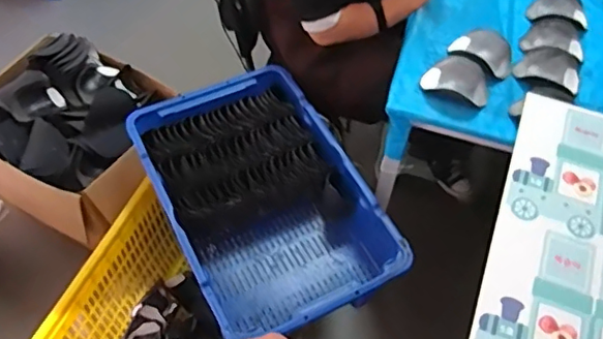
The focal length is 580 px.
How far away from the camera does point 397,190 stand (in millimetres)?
1958

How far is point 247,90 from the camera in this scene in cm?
153.7

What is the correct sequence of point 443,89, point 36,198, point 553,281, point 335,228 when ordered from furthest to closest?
point 36,198 > point 335,228 > point 443,89 > point 553,281

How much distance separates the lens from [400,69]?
1301 millimetres

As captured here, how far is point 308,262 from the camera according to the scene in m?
1.413

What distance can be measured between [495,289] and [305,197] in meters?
0.784

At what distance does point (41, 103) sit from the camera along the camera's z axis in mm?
1575

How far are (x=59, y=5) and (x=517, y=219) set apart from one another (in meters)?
2.371

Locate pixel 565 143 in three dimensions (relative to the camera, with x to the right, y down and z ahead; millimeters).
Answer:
(438, -44, 963)

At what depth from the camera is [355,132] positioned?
2.088 metres

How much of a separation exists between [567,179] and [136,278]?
1214 mm

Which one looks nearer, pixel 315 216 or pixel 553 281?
pixel 553 281

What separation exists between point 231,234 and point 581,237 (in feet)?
2.746

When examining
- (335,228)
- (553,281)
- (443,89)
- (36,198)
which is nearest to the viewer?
(553,281)

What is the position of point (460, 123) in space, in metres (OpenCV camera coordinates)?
(0.328, -0.094, 1.199)

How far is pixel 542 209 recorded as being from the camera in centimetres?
88.4

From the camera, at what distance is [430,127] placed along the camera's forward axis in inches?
48.31

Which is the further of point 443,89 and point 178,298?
point 178,298

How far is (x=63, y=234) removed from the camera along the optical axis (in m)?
1.747

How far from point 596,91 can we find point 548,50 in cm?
13.8

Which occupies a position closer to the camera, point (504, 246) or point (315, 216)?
point (504, 246)

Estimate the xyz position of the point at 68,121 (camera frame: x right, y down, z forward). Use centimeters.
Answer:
(-61.8, -12.7, 156.3)

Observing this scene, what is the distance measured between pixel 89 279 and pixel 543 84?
3.693ft
